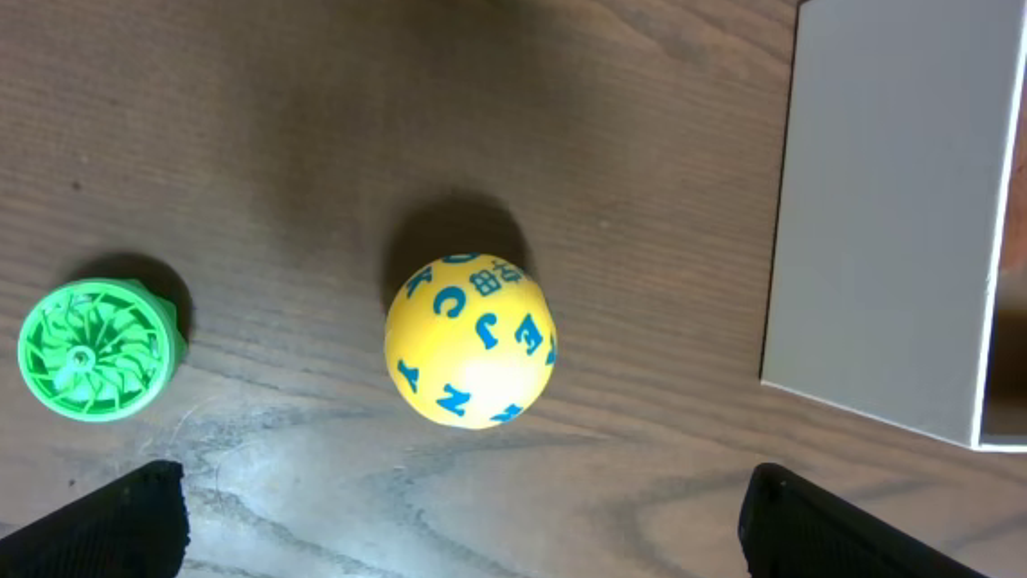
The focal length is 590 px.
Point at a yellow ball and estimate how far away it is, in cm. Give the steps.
Location: (470, 341)
Opposite edges: (471, 254), (471, 427)
Span in the image = 427 − 254 = 173 px
Actual span ≈ 6.1 cm
Distance = focal length × actual span ÷ span in the image = 590 × 6.1 ÷ 173 = 20.8 cm
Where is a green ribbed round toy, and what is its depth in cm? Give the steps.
Location: (101, 344)
Opposite edges: (101, 279), (101, 420)
Span in the image = 420 − 279 = 141 px
Actual span ≈ 5.1 cm
Distance = focal length × actual span ÷ span in the image = 590 × 5.1 ÷ 141 = 21.3 cm
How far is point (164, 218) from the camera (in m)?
0.232
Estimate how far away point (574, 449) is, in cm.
27.4
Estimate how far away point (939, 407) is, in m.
0.199
